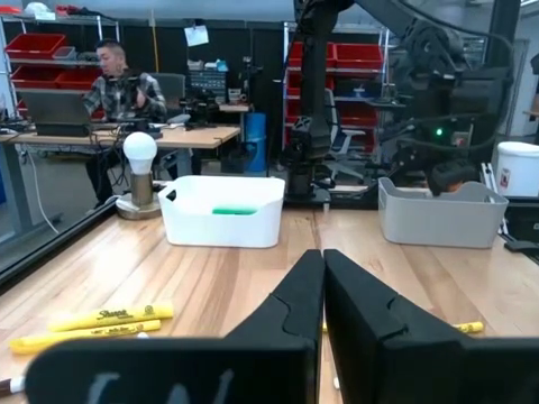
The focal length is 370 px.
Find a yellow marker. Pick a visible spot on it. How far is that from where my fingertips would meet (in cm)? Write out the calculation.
Where the fingertips would meet: pixel (325, 269), depth: about 11.0 cm
Yellow marker: pixel (104, 318), depth: about 38.7 cm
Ahead = object depth - fingertip depth = 38.7 - 11.0 = 27.7 cm
Right of the fingertips: about -21.0 cm
Down from the fingertips: about 10.2 cm
Distance = sqrt(ahead^2 + right^2 + down^2) = sqrt(27.7^2 + (-21.0)^2 + 10.2^2) = 36.2 cm
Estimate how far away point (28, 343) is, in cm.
34.9
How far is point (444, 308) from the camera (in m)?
0.440
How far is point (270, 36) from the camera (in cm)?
394.9
